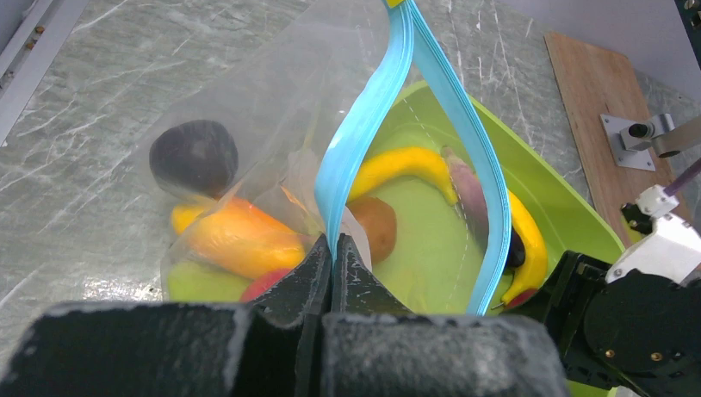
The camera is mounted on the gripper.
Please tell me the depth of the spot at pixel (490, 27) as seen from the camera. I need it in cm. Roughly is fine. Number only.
64
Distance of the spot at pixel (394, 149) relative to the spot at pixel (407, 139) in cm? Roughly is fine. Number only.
6
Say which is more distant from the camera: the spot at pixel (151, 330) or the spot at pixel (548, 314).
spot at pixel (548, 314)
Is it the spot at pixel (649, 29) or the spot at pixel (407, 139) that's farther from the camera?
spot at pixel (649, 29)
